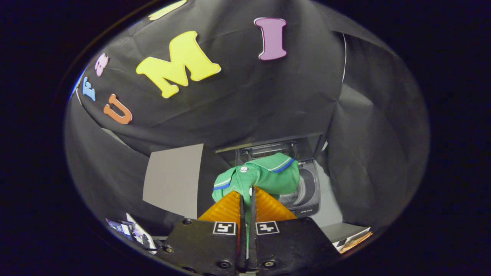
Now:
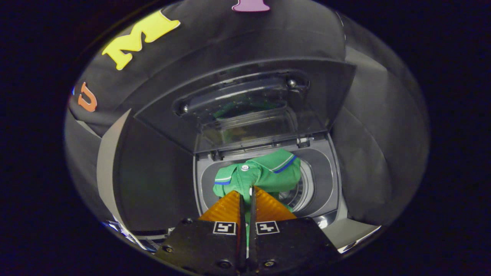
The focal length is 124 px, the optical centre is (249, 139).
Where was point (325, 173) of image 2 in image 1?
[313, 183]
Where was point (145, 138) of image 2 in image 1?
[213, 162]
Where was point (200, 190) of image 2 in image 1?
hidden
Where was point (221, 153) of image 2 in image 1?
hidden
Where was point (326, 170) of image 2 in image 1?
[314, 181]
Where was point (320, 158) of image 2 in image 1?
[310, 175]
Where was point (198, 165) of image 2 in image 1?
hidden
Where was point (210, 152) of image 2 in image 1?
hidden
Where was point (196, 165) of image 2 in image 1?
hidden
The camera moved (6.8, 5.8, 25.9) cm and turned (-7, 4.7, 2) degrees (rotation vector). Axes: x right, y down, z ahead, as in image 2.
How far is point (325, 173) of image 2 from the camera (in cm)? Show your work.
Match in image 1: (313, 183)
Lens distortion: too large to triangulate
Depth ≈ 24.7 cm
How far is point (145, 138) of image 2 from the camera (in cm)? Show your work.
Match in image 1: (213, 162)
Lens distortion: too large to triangulate
Depth ≈ 21.9 cm
